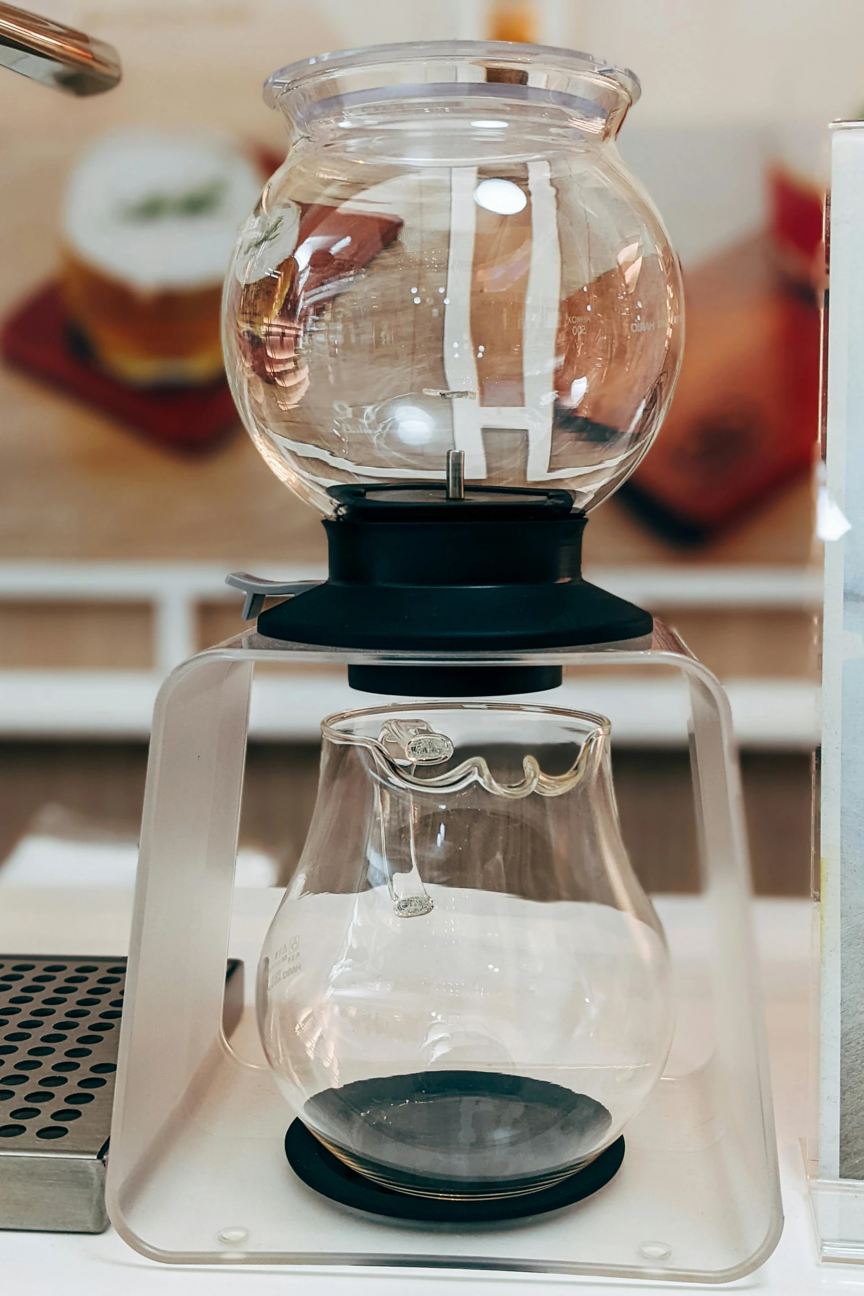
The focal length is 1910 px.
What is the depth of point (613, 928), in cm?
56.7
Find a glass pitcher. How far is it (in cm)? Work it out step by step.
Location: (464, 952)
Edges: (464, 706), (468, 1197)
Size in the image = √((468 - 464)² + (1197 - 706)²) = 491 px
True size ≈ 14.5 cm
Distance from the camera = focal length · true size / size in the image = 1910 · 14.5 / 491 = 56.4 cm
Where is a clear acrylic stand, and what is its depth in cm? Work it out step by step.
Location: (242, 1115)
Edges: (128, 964), (771, 1120)
Size in the image = √((771 - 128)² + (1120 - 964)²) = 662 px
True size ≈ 20.0 cm
Distance from the camera = focal length · true size / size in the image = 1910 · 20.0 / 662 = 57.7 cm
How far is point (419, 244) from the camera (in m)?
0.552
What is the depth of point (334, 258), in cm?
55.5
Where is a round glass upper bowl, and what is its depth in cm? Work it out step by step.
Location: (454, 275)
Edges: (442, 477), (454, 42)
Size in the image = √((454 - 442)² + (477 - 42)²) = 435 px
True size ≈ 12.8 cm
Distance from the camera = focal length · true size / size in the image = 1910 · 12.8 / 435 = 56.2 cm
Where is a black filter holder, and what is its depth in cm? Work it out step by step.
Location: (452, 587)
Edges: (262, 615), (650, 619)
Size in the image = √((650 - 262)² + (619 - 615)²) = 388 px
True size ≈ 11.3 cm
Distance from the camera = focal length · true size / size in the image = 1910 · 11.3 / 388 = 55.6 cm
